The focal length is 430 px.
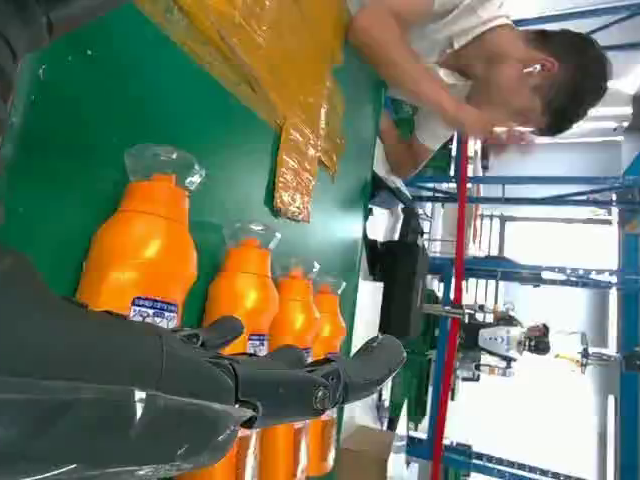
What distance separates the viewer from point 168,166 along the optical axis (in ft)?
1.110

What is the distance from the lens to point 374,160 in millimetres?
1098

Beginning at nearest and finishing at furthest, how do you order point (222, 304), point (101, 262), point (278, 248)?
point (101, 262) < point (222, 304) < point (278, 248)

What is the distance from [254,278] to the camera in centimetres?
45.6

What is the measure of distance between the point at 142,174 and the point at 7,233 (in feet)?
0.343

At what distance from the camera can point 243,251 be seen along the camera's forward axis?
0.466 m

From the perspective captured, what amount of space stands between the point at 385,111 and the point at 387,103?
0.102 feet

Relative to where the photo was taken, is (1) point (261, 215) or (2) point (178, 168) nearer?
(2) point (178, 168)

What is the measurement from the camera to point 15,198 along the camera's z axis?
0.848ft

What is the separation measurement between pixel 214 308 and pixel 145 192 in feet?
0.545

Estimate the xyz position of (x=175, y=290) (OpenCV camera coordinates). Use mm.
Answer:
(-112, 39, 328)

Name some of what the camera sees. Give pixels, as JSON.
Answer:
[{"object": "yellow sheet", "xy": [284, 71]}]

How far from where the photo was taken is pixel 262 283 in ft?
1.511

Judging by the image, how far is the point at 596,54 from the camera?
901 millimetres

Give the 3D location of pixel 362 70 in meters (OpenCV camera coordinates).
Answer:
(0.091, -0.368, 0.945)

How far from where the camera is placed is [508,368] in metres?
4.252

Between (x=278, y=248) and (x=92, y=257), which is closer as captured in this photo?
(x=92, y=257)

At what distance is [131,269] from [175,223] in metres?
0.051
